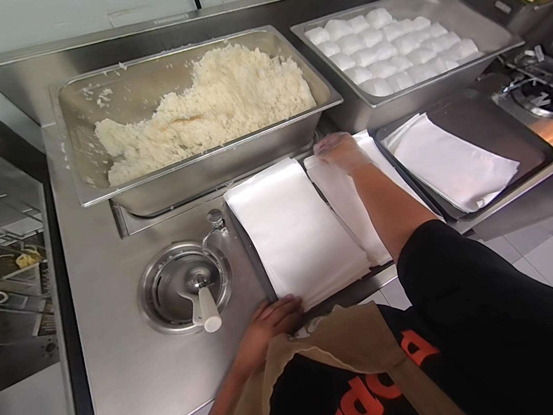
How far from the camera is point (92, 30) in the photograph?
57.6 cm

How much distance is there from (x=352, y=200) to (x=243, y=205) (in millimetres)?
239

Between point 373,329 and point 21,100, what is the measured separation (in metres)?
0.841

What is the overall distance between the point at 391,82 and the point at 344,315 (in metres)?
0.491

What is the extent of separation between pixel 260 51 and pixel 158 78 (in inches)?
10.67

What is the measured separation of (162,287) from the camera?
1.543 ft

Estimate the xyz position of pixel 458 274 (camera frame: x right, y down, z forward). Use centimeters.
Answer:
(22.8, 8.4, 29.4)

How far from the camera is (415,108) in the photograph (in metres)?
0.656

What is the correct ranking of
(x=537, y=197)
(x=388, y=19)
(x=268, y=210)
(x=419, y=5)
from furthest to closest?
(x=537, y=197), (x=419, y=5), (x=388, y=19), (x=268, y=210)

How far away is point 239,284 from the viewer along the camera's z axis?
45.3cm

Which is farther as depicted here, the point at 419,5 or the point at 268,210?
the point at 419,5

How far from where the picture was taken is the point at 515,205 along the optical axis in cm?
104.8

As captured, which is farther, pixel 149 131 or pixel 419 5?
pixel 419 5

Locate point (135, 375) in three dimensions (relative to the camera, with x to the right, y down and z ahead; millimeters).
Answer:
(-228, 272, 379)

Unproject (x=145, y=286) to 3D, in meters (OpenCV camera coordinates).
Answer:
(-0.241, 0.145, 0.430)

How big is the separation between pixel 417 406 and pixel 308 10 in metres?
1.159

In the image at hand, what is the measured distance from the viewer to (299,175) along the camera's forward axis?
0.531 metres

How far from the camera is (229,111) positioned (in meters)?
0.621

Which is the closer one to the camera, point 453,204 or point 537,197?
point 453,204

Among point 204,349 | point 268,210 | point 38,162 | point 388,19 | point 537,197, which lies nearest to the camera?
point 204,349

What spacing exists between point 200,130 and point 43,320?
0.582m

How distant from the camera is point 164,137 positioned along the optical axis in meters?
0.561

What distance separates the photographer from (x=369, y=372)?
0.226m
